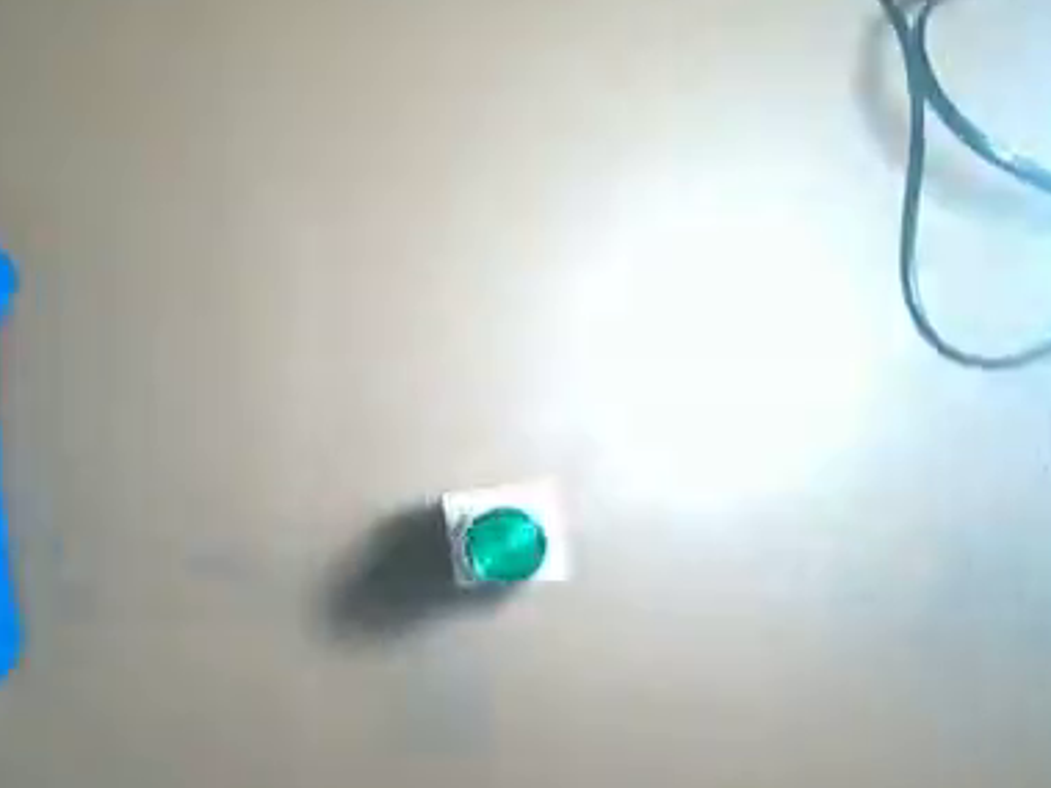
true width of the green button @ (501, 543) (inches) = 0.9
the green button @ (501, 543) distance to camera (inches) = 12.1
